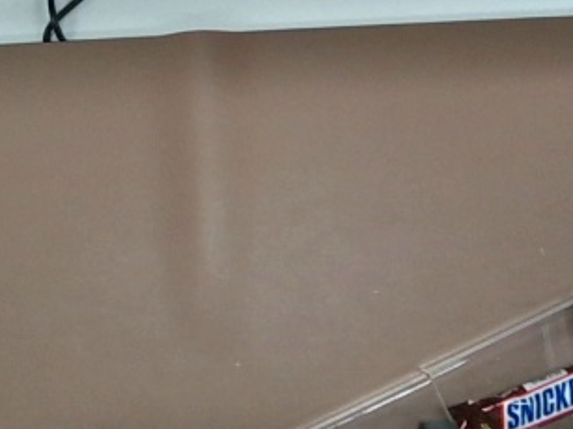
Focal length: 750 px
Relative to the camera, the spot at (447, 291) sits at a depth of 0.597 metres.
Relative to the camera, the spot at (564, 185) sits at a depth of 0.620 metres.
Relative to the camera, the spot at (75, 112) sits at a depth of 0.625 metres.
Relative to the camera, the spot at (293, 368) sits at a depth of 0.579 metres.
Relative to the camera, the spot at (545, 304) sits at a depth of 0.595 metres.
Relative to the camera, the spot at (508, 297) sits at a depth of 0.598 metres.
